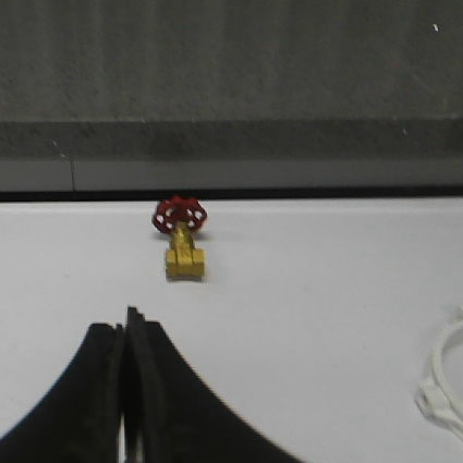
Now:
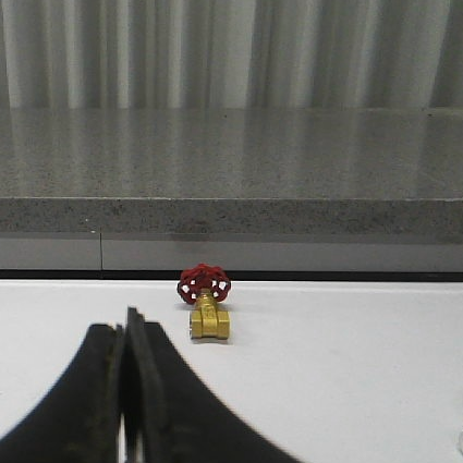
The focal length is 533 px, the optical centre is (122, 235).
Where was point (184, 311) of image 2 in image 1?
[159, 241]
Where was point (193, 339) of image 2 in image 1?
[168, 278]
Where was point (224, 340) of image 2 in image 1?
[199, 278]
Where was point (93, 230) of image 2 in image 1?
[62, 154]
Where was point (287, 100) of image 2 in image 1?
out of view
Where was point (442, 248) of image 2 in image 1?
[423, 163]
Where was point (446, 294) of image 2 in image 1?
[419, 211]
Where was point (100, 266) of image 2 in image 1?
[72, 187]
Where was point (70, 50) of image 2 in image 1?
out of view
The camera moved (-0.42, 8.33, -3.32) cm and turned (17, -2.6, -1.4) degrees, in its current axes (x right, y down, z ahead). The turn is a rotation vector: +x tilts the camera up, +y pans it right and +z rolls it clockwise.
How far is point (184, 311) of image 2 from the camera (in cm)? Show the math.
Same point in image 1: (159, 241)
Lens distortion: small
With the camera's turn undone = (159, 241) rotated by (-17, 2.6, 1.4) degrees = (184, 406)
Shift in y = 406 - 311 = 95 px
Pixels from centre = 406 - 235 = 171 px
Depth = (focal length * move down - pixels from centre * move ahead) / shift = (533 * 8.33 - 171 * (-3.32)) / 95 = (4439.89 - (-567.72)) / 95 = 5007.61 / 95 = 52.7 cm
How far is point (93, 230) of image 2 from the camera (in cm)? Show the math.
Same point in image 1: (62, 154)
Lens distortion: small
With the camera's turn undone = (62, 154) rotated by (-17, 2.6, 1.4) degrees = (87, 312)
Shift in y = 312 - 230 = 82 px
Pixels from centre = 312 - 235 = 77 px
Depth = (focal length * move down - pixels from centre * move ahead) / shift = (533 * 8.33 - 77 * (-3.32)) / 82 = (4439.89 - (-255.64)) / 82 = 4695.53 / 82 = 57.3 cm
